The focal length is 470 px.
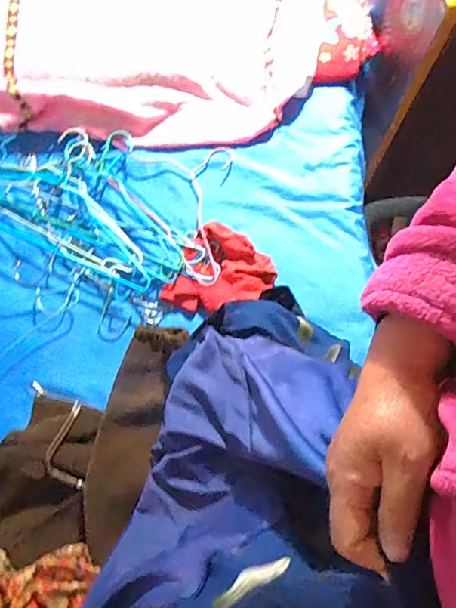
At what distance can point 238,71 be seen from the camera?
2.899 ft

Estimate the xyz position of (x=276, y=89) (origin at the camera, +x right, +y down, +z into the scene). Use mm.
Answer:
(93, -408, 879)

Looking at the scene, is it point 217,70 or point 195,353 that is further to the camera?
point 217,70

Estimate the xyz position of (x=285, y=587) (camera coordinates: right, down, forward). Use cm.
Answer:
(5.2, 25.9, 42.8)

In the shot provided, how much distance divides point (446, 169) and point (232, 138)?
558 mm

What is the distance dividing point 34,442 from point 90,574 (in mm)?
213

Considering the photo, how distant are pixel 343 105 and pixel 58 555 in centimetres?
91.7

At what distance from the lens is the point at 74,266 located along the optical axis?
0.83m

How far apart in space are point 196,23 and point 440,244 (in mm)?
845

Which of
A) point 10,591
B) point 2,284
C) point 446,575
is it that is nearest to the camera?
point 446,575

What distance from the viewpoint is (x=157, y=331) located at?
31.59 inches

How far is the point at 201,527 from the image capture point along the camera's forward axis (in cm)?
62.0

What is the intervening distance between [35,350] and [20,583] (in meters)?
0.34

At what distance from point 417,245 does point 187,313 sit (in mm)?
533

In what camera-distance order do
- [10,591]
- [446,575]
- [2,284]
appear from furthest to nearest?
[2,284] → [10,591] → [446,575]

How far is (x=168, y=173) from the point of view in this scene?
878 mm

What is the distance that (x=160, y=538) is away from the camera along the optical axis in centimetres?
66.7

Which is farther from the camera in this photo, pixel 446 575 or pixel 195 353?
pixel 195 353

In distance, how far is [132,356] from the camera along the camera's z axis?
0.77 m

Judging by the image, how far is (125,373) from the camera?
2.505 feet

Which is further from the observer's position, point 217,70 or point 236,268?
point 217,70

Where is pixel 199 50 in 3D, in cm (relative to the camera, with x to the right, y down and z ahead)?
(-5.5, -49.6, 90.5)

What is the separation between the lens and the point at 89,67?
876mm
